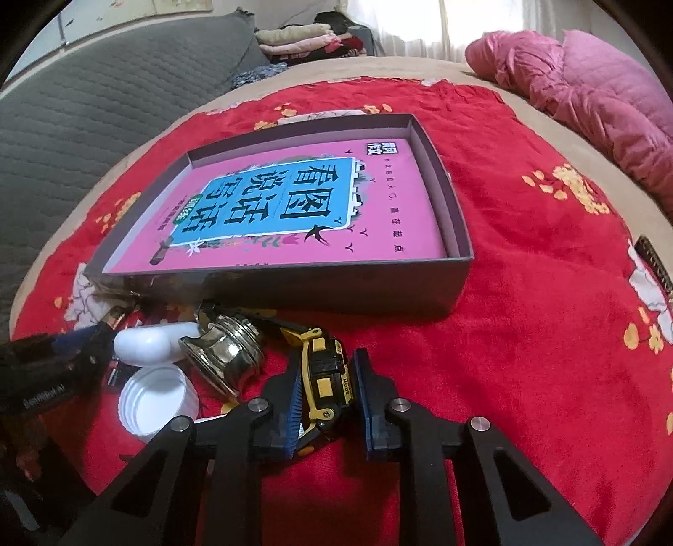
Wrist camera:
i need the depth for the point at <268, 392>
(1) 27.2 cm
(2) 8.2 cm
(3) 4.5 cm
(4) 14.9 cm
(2) 8.2 cm
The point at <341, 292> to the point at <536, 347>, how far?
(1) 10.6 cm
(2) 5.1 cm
(1) 10.6 cm
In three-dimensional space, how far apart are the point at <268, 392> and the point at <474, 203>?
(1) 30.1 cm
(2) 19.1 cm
(2) 19.1 cm
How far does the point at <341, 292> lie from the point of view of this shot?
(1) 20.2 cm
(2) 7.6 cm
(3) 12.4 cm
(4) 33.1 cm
(3) 12.4 cm
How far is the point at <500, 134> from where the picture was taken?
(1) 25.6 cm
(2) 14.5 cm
(1) 25.6 cm
